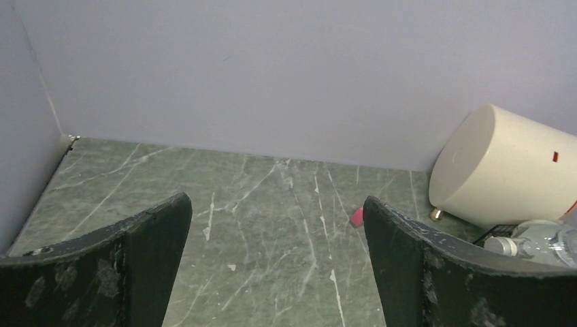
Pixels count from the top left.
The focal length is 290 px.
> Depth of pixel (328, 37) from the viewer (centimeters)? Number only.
51.6
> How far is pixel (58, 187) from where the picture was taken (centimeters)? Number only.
51.5
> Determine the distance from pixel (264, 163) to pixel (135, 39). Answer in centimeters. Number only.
34.2
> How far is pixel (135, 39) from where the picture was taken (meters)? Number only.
0.491
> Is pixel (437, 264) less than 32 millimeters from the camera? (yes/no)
no
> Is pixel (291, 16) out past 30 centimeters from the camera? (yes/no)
yes
